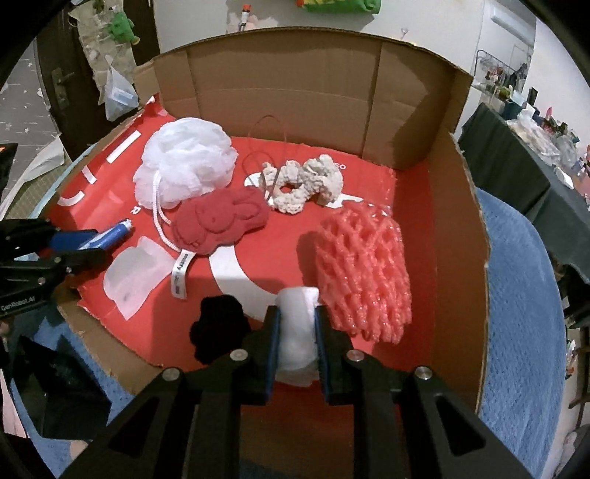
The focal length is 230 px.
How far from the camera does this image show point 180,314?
0.135 meters

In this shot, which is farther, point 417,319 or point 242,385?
point 417,319

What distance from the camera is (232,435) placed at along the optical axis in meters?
0.042

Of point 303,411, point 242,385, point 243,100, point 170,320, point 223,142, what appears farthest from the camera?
point 243,100

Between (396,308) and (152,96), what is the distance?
346mm

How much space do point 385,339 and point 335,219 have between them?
0.066 m

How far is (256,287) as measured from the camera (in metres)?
0.148

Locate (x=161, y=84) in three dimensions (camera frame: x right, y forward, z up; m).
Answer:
(-0.182, 0.198, 0.233)

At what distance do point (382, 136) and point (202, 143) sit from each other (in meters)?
0.168

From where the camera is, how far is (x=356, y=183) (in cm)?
20.5

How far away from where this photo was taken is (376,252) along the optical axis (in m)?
0.106

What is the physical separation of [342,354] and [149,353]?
0.396ft

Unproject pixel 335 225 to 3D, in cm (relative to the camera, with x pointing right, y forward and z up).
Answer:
(2.1, 11.5, 1.6)

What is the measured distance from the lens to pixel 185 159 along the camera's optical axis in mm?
149

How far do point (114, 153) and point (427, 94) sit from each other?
0.348m

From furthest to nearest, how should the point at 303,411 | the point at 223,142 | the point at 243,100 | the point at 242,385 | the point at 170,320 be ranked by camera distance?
the point at 243,100 → the point at 223,142 → the point at 170,320 → the point at 303,411 → the point at 242,385

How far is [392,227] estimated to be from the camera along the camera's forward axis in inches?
4.26

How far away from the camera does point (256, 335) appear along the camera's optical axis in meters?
0.090

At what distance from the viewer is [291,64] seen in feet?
0.525

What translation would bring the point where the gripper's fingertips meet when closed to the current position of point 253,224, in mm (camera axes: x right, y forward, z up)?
(-31, 29, 58)

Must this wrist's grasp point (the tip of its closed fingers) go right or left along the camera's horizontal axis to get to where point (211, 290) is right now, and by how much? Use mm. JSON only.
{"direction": "left", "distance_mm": 59}

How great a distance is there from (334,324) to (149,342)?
0.392 feet

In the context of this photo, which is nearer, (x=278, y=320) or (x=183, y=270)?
(x=278, y=320)

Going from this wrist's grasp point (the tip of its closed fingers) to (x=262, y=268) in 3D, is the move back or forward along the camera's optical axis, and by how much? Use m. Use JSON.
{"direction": "forward", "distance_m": 0.027}

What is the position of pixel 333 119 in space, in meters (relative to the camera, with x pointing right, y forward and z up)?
(0.039, 0.199, 0.139)

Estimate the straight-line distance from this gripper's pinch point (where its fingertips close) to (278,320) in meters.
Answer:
0.024
